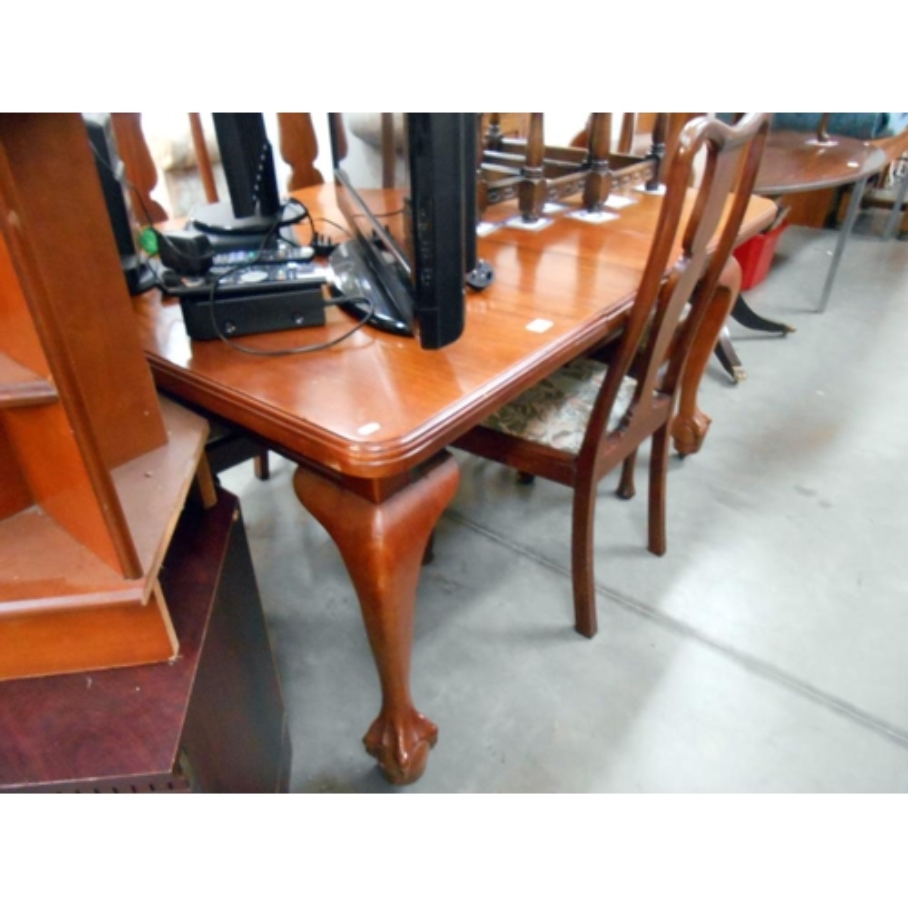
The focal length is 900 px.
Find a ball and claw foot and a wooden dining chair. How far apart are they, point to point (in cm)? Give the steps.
Ball and claw foot: pixel (402, 745), depth ~ 161.9 cm
Wooden dining chair: pixel (641, 358), depth ~ 180.9 cm
Offset in the image plane ~ 85.2 cm
Depth offset = 180.9 - 161.9 = 19.0 cm
Total distance = sqrt(offset in the image plane**2 + depth offset**2) = sqrt(85.2**2 + 19.0**2) = 87.3 cm
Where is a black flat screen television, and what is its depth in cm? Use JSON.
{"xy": [407, 220], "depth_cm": 142.3}
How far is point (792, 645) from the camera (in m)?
2.033
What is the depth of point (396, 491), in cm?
136.7
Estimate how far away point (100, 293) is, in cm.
121.9
